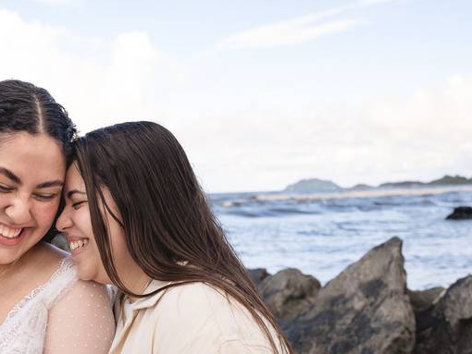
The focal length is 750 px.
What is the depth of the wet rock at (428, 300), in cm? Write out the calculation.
Opposite edges: (408, 294), (445, 289)
Actual size ≈ 33.3 cm
Apparent size = √((445 − 408)² + (294 − 289)²) = 37 px
Depth = focal length × actual size / apparent size = 750 × 33.3 / 37 = 675.0 cm
